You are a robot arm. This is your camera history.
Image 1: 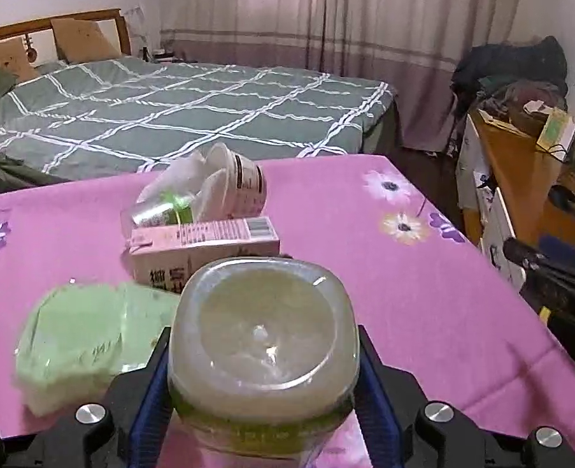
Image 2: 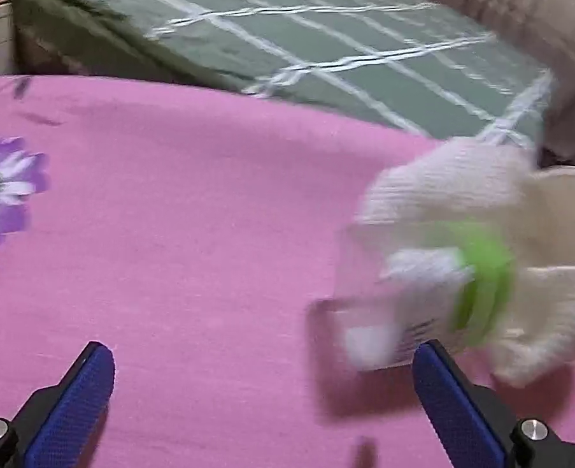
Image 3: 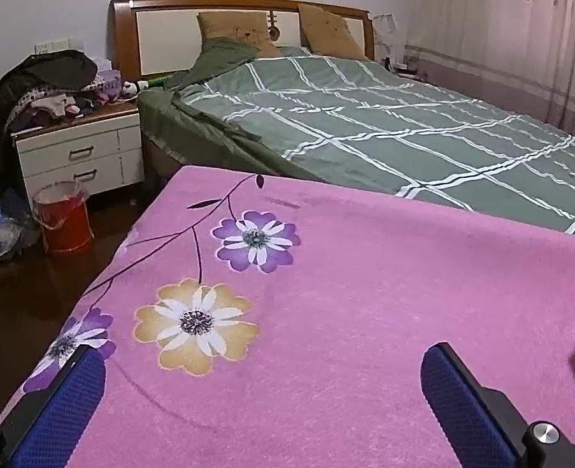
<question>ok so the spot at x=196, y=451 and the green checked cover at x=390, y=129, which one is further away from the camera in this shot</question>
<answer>The green checked cover at x=390, y=129.</answer>
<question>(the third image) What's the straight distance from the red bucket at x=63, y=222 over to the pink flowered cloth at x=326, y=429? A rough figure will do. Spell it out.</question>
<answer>One thousand five hundred fifty-three millimetres.</answer>
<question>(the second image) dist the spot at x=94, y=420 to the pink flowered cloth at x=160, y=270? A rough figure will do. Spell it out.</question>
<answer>Sixty-seven millimetres.</answer>
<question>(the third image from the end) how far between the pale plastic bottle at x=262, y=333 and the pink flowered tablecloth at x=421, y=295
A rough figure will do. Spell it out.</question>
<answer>Two hundred seventy-nine millimetres.</answer>
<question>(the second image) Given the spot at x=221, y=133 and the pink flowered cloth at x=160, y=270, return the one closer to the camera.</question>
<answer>The pink flowered cloth at x=160, y=270.</answer>
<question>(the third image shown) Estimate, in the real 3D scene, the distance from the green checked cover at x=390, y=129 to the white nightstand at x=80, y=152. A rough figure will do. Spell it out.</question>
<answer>One thousand two hundred seventy-four millimetres.</answer>
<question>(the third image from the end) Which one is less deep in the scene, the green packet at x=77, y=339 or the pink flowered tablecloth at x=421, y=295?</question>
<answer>The green packet.</answer>
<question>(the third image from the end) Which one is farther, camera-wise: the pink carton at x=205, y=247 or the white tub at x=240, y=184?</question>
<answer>The white tub.</answer>
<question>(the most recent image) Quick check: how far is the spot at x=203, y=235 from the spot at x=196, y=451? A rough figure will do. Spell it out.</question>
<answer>One hundred seventy millimetres.</answer>
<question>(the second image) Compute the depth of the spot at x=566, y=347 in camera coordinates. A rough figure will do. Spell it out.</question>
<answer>One hundred twenty millimetres.</answer>
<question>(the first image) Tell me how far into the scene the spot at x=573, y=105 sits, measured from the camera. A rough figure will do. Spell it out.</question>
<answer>One thousand six hundred eighty-five millimetres.</answer>
